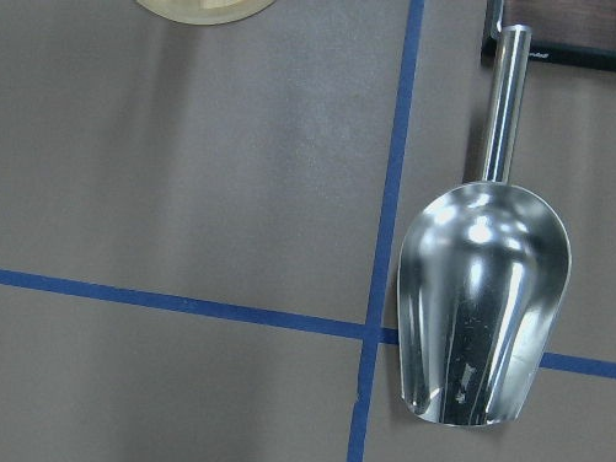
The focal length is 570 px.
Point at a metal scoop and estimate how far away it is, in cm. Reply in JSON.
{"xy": [483, 273], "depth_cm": 32.8}
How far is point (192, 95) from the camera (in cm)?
39.8
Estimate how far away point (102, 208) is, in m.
0.390
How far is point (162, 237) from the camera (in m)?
0.385
